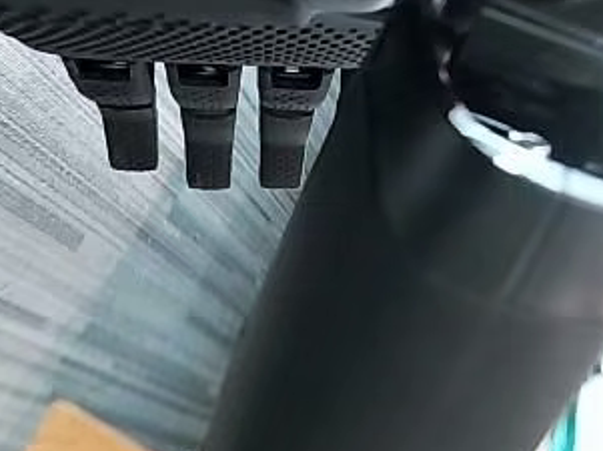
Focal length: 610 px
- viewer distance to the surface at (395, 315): 7 centimetres
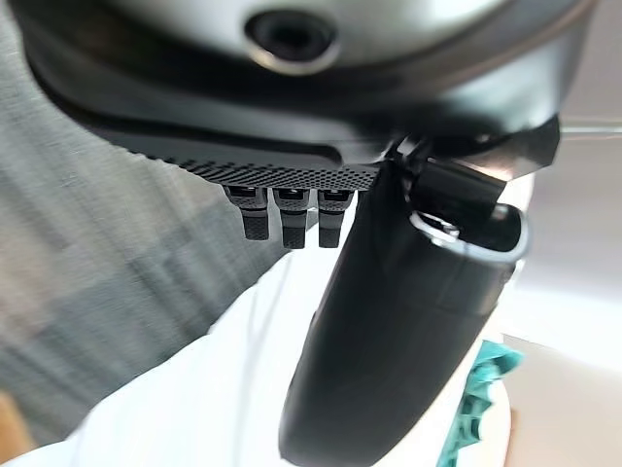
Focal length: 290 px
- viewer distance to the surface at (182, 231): 73 centimetres
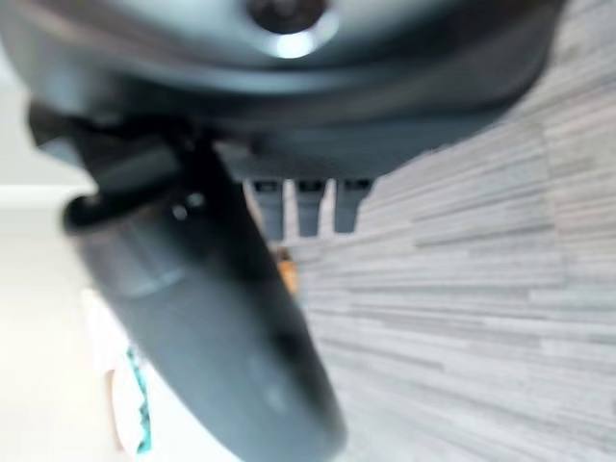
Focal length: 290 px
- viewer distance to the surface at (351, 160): 8 centimetres
